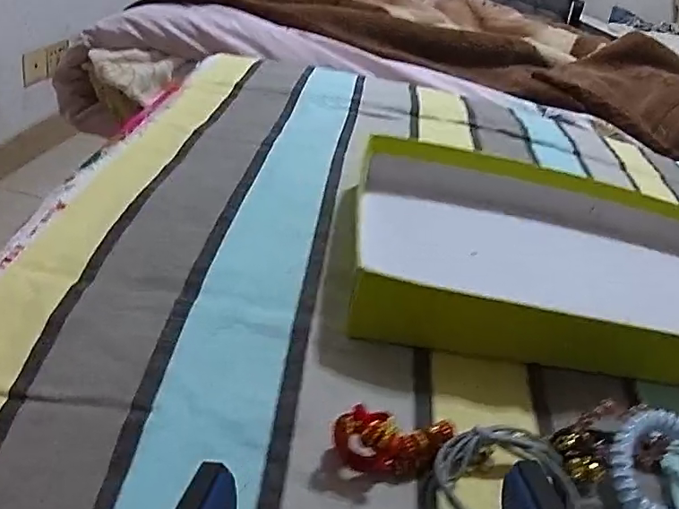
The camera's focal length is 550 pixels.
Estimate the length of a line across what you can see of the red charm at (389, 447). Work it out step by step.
Actual span ≈ 2.1 cm
Edges: (384, 479), (395, 421)
Span in the image = √((395 - 384)² + (479 - 421)²) = 59 px
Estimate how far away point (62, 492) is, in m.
0.152
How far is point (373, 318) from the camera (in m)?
0.226
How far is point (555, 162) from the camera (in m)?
0.436
